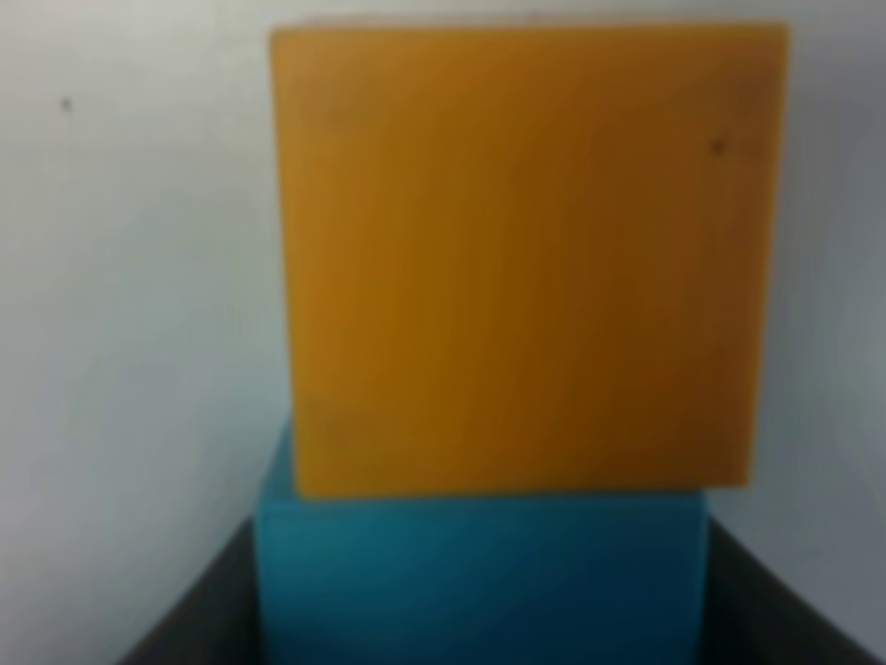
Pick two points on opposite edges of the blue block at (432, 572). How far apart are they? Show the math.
Physical size ≈ 4.3 cm
Edge pixels: (258, 572), (704, 572)
Size in pixels = 704 - 258 = 446 px
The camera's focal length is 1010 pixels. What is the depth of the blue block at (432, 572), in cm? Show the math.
Depth = focal length × physical size / size in pixels = 1010 × 4.3 / 446 = 9.7 cm
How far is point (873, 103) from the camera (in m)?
0.111
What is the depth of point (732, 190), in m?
0.088
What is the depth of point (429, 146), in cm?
8.5
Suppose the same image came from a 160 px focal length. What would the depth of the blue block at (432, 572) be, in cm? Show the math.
Depth = focal length × physical size / size in pixels = 160 × 4.3 / 446 = 1.5 cm
